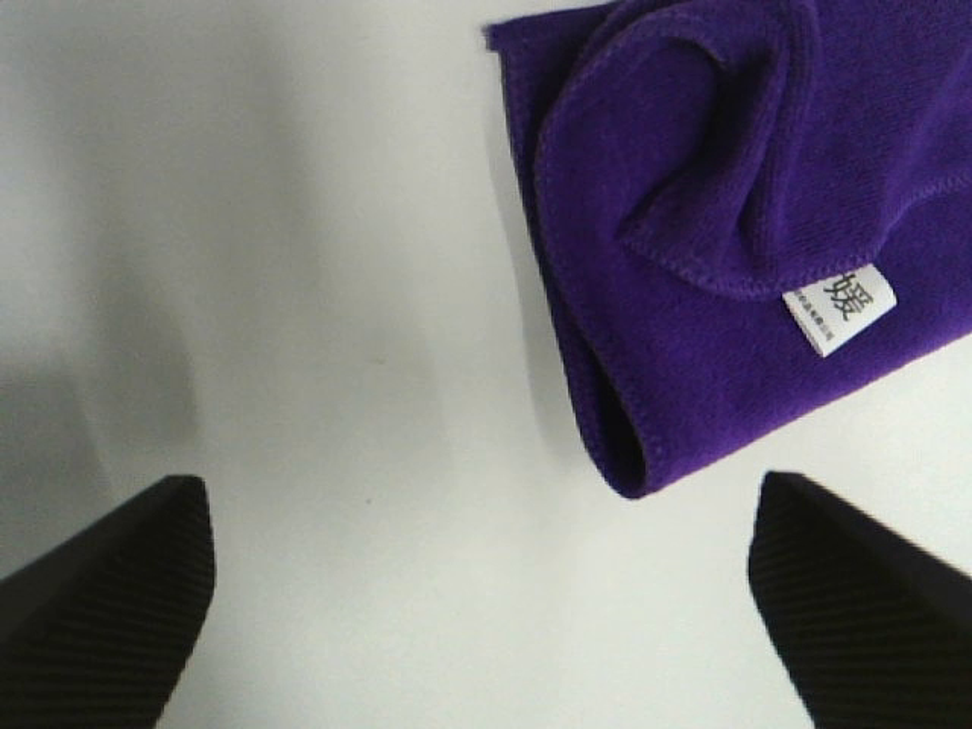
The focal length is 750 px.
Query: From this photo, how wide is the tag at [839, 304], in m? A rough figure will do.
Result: 0.02
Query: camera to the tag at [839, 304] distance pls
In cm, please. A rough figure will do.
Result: 22
